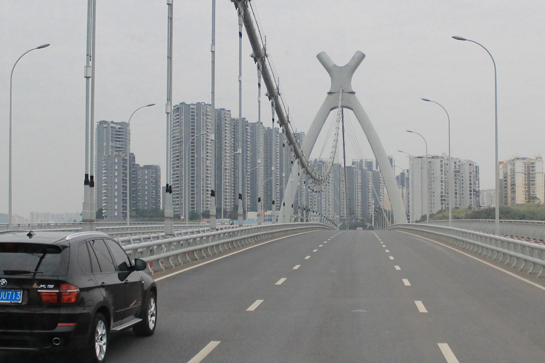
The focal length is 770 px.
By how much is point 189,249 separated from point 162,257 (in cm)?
325

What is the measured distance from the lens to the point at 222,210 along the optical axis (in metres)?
79.4

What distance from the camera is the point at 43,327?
8726mm

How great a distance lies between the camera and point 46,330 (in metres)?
8.72

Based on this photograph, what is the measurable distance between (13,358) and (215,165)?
45.9m

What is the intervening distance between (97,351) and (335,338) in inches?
144

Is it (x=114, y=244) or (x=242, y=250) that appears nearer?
(x=114, y=244)

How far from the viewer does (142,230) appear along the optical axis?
54.8 m

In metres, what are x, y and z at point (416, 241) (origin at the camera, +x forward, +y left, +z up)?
(50.67, -9.60, -4.01)

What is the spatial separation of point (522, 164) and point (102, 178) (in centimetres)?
1676

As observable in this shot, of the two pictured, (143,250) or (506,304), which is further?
(143,250)

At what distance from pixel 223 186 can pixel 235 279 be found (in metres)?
45.3

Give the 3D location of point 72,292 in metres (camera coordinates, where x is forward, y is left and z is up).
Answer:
(8.94, 2.28, -1.28)

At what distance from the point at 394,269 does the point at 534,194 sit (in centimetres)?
965

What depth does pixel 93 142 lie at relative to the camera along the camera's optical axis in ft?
101

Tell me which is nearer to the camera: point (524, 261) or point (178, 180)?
point (524, 261)

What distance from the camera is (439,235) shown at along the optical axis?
5592 centimetres

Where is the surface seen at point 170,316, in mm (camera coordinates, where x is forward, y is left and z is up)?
(14103, 1846, -2461)

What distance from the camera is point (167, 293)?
1811cm

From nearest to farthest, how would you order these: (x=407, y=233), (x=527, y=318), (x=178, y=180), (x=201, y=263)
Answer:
(x=527, y=318), (x=201, y=263), (x=178, y=180), (x=407, y=233)

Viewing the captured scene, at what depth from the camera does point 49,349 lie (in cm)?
875

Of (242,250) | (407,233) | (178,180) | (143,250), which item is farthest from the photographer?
(407,233)

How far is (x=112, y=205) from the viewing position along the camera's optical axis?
25.5 metres
